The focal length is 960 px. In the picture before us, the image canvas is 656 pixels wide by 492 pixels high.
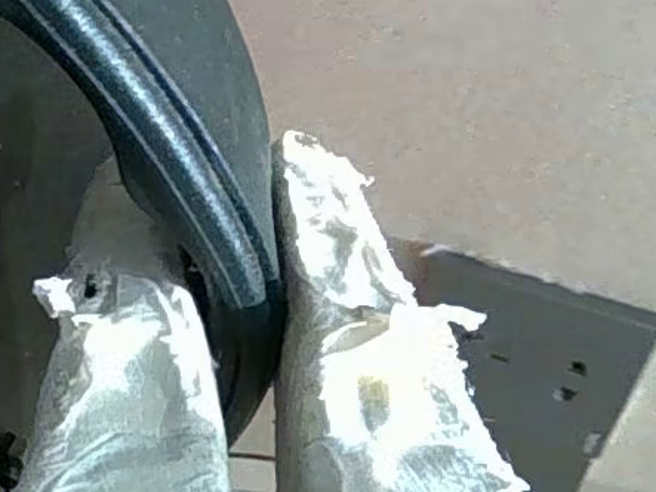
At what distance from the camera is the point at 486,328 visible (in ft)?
1.344

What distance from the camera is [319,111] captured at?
0.366 metres

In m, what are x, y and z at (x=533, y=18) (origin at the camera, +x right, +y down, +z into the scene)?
(0.063, -0.072, 0.316)

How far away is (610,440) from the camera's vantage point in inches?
17.17

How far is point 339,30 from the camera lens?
34.0 cm

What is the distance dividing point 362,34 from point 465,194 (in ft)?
0.245

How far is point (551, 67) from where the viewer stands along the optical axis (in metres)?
0.327

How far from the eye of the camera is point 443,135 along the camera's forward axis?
1.172ft

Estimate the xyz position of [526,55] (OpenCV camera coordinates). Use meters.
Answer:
(0.062, -0.062, 0.326)

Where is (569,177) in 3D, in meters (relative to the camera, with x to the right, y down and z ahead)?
(0.082, -0.024, 0.353)

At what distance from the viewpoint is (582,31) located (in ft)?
1.034

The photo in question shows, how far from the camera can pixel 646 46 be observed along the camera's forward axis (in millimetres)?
313

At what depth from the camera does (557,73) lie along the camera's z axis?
1.073 ft
